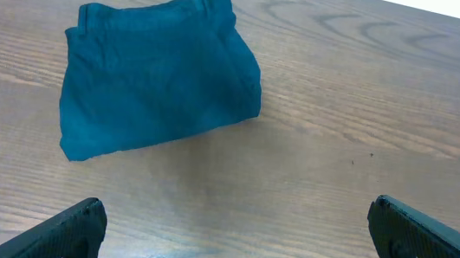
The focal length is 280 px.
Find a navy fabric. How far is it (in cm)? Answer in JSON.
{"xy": [162, 79], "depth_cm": 40.4}
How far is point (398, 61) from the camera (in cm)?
54.5
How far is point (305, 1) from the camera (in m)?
0.572
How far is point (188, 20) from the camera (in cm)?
44.7
